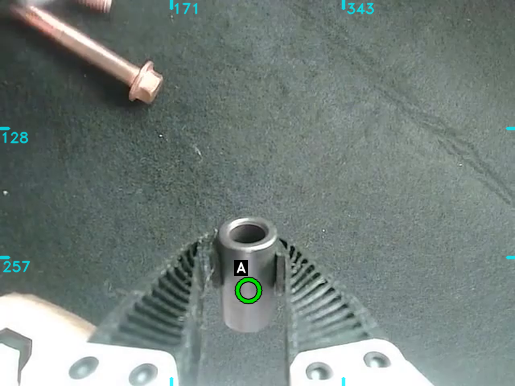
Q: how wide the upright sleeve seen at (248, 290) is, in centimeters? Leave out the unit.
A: 1.8
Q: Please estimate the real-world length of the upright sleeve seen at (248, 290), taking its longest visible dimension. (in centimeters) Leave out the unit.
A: 4.1
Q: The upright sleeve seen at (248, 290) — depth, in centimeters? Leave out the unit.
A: 12.1
